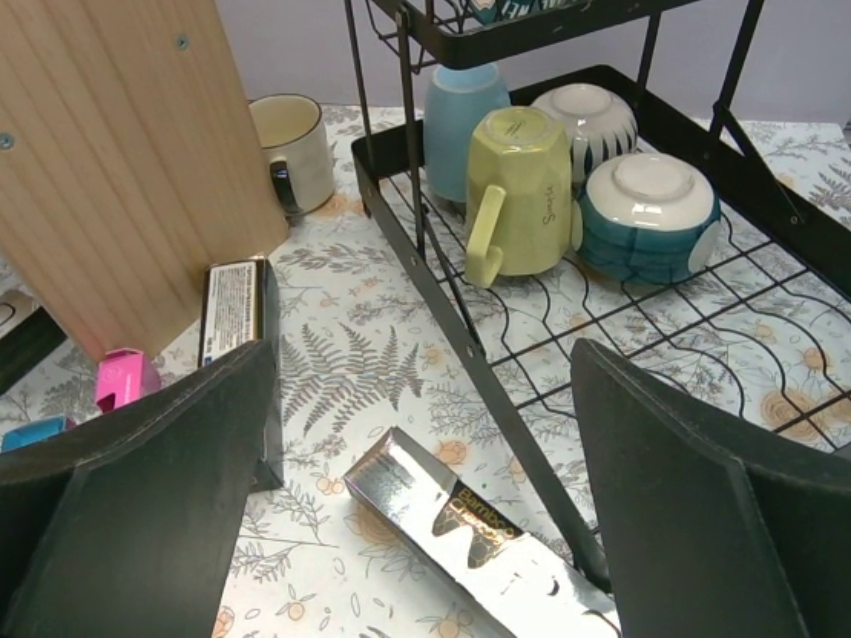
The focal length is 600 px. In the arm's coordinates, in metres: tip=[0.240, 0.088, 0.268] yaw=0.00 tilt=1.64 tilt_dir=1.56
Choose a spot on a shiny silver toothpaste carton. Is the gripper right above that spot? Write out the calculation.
Shiny silver toothpaste carton: at (471, 525)
Going straight down, the gripper lands at: (464, 628)
Offset right in the image ≈ 0.007 m
Offset up in the image ≈ 0.042 m
Image right, in the arm's axes = (cos(yaw), sin(yaw)) = (cos(0.00), sin(0.00)) = (1.000, 0.000)
Image up, in the arm's axes = (-sin(yaw), cos(yaw)) = (0.000, 1.000)
Move = offset right * image right + offset up * image up = 0.007 * (1.000, 0.000) + 0.042 * (0.000, 1.000) = (0.007, 0.042) m
Goal = tip + move = (0.240, 0.088) + (0.007, 0.042) = (0.247, 0.130) m
Distance to move = sqrt(0.007^2 + 0.042^2) = 0.043 m
Lined up (within 0.02 m)? 0.043 >= 0.02, so no
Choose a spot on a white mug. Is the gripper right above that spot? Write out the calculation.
White mug: at (290, 147)
Going straight down, the gripper lands at: (464, 628)
Offset right in the image ≈ -0.132 m
Offset up in the image ≈ 0.352 m
Image right, in the arm's axes = (cos(yaw), sin(yaw)) = (cos(0.00), sin(0.00)) = (1.000, 0.000)
Image up, in the arm's axes = (-sin(yaw), cos(yaw)) = (0.000, 1.000)
Move = offset right * image right + offset up * image up = -0.132 * (1.000, 0.000) + 0.352 * (0.000, 1.000) = (-0.132, 0.352) m
Goal = tip + move = (0.240, 0.088) + (-0.132, 0.352) = (0.108, 0.440) m
Distance to move = sqrt((-0.132)^2 + 0.352^2) = 0.376 m
Lined up (within 0.02 m)? 0.376 >= 0.02, so no
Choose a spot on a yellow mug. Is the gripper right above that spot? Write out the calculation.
Yellow mug: at (525, 186)
Going straight down, the gripper lands at: (464, 628)
Offset right in the image ≈ 0.057 m
Offset up in the image ≈ 0.244 m
Image right, in the arm's axes = (cos(yaw), sin(yaw)) = (cos(0.00), sin(0.00)) = (1.000, 0.000)
Image up, in the arm's axes = (-sin(yaw), cos(yaw)) = (0.000, 1.000)
Move = offset right * image right + offset up * image up = 0.057 * (1.000, 0.000) + 0.244 * (0.000, 1.000) = (0.057, 0.244) m
Goal = tip + move = (0.240, 0.088) + (0.057, 0.244) = (0.297, 0.332) m
Distance to move = sqrt(0.057^2 + 0.244^2) = 0.251 m
Lined up (within 0.02 m)? 0.251 >= 0.02, so no
